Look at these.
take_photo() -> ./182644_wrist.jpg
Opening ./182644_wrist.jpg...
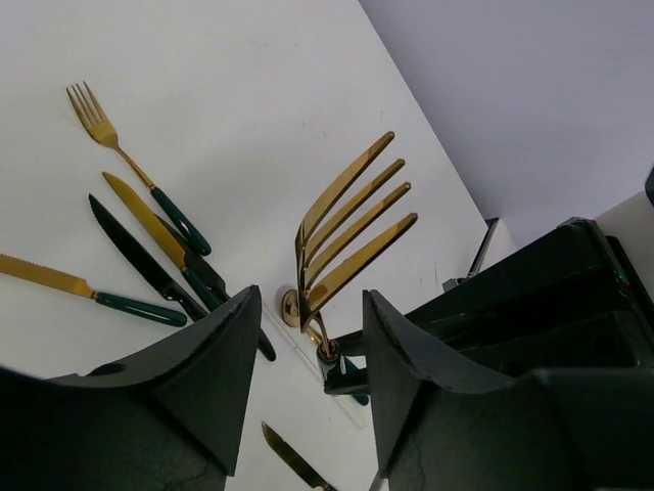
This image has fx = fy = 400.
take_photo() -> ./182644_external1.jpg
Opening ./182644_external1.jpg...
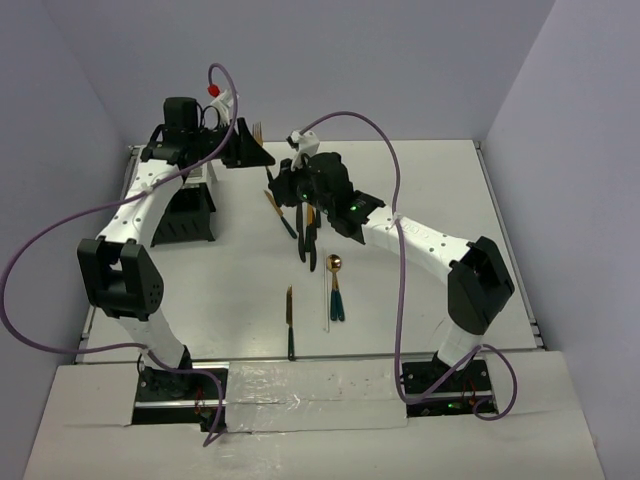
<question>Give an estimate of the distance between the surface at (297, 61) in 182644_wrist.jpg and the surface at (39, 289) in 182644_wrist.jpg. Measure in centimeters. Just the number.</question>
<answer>43</answer>
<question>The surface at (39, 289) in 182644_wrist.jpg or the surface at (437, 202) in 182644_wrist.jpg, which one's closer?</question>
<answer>surface at (39, 289) in 182644_wrist.jpg</answer>
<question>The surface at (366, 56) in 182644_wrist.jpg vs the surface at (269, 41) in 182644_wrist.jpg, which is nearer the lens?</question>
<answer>surface at (269, 41) in 182644_wrist.jpg</answer>
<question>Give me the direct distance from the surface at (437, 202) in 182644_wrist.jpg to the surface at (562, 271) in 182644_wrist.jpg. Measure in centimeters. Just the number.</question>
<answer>60</answer>
